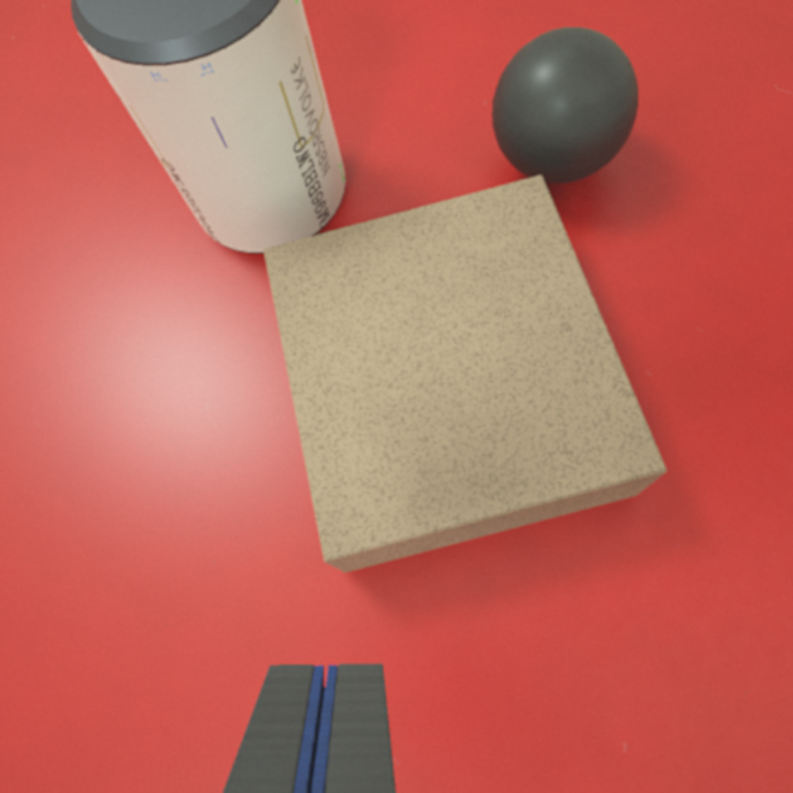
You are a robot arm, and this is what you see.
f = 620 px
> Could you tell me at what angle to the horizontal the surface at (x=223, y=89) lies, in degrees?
90 degrees
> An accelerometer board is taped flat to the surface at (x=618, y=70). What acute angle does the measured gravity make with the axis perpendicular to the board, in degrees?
37 degrees
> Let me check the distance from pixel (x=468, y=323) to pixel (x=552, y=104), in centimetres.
9.4 cm
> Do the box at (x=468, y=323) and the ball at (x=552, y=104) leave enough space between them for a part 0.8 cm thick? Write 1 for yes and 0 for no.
1
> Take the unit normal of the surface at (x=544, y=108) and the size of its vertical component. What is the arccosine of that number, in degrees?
49 degrees
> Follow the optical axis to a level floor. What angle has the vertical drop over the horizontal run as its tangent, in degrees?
68 degrees
